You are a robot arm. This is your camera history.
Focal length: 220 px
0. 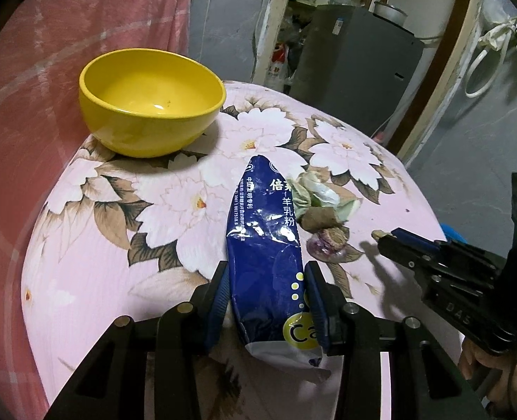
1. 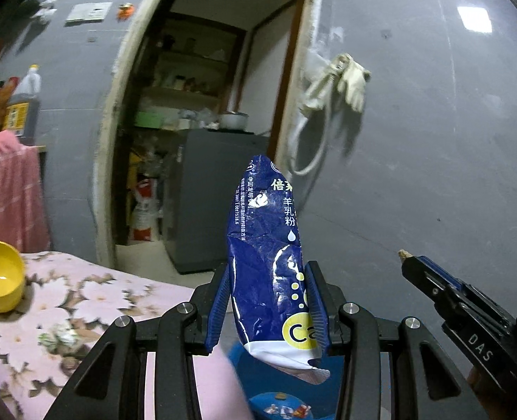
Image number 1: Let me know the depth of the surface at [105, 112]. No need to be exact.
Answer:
roughly 0.51 m
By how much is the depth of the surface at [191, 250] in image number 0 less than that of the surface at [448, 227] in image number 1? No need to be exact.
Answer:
0.29 m
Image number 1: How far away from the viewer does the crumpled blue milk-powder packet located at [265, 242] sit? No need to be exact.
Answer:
roughly 0.12 m
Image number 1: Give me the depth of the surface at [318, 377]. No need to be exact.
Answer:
roughly 0.08 m
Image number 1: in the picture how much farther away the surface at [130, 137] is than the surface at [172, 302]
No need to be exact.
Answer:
roughly 0.89 m
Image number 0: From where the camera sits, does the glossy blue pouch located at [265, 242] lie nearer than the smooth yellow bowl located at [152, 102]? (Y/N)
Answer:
Y
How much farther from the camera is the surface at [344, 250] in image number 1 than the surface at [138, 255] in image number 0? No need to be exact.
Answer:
0.64 m
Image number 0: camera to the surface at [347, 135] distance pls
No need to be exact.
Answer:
roughly 0.26 m
